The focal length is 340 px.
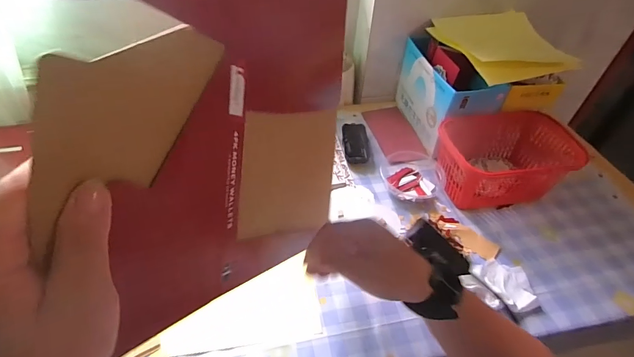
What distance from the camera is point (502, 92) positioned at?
0.606 metres

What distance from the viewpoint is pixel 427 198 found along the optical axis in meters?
0.620

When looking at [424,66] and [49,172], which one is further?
[424,66]

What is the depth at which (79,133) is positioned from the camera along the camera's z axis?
16.5 cm

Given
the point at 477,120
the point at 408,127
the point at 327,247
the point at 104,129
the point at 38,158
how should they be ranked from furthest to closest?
the point at 408,127 > the point at 477,120 > the point at 327,247 > the point at 104,129 > the point at 38,158

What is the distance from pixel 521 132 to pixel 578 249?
0.755 feet

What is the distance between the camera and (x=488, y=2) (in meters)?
0.721

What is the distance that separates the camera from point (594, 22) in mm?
1403

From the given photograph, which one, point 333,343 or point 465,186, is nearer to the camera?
point 333,343

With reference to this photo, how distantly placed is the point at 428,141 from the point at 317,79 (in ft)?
1.191

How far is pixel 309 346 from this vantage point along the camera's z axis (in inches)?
17.46

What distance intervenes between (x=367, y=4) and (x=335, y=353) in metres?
0.654

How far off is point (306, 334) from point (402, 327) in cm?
13.1

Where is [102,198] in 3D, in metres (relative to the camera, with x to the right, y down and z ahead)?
(-0.109, 0.010, 0.174)

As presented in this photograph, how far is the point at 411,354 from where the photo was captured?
0.445 metres

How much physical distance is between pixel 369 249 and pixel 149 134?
20.5 centimetres

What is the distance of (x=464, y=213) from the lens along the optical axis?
0.612 meters

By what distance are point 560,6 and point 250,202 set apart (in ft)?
5.864

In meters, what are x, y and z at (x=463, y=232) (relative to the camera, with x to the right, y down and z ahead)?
(0.249, 0.092, 0.577)

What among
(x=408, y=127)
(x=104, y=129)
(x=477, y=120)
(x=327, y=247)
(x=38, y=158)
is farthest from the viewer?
(x=408, y=127)

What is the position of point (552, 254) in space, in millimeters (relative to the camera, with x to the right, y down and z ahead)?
(390, 126, 564)

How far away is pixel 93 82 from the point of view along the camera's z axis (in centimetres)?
16.9
